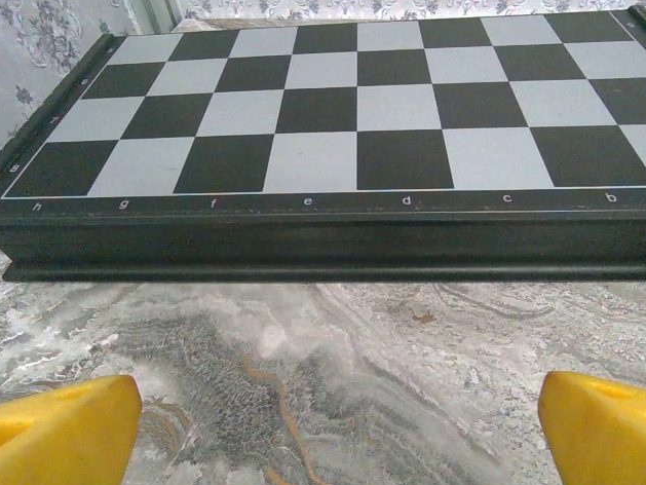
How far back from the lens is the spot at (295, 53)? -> 24.7 centimeters.
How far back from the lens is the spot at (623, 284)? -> 17.5 centimeters.
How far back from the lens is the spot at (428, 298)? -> 17.8 centimeters.
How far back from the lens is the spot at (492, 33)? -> 24.6 centimeters.
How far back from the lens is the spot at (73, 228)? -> 17.5 centimeters.
